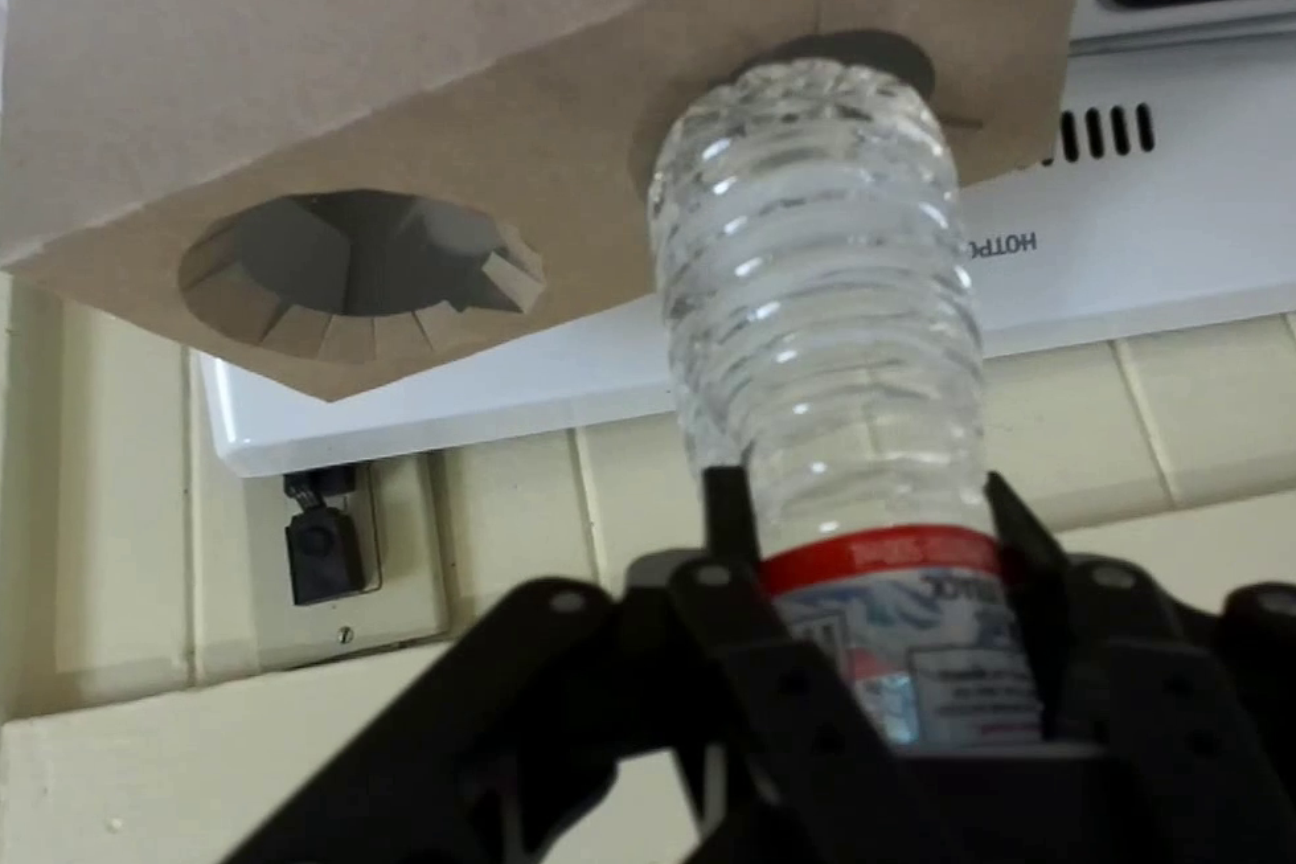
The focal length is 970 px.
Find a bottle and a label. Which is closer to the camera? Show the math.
Bottle: pixel (803, 217), depth ~ 16.4 cm
Label: pixel (891, 594), depth ~ 13.2 cm
Depths: 13.2 < 16.4
Closer to the camera: label
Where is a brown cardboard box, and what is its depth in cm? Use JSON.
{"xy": [262, 91], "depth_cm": 18.2}
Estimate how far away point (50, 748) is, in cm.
36.5
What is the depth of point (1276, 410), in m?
0.42
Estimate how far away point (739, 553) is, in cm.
13.5
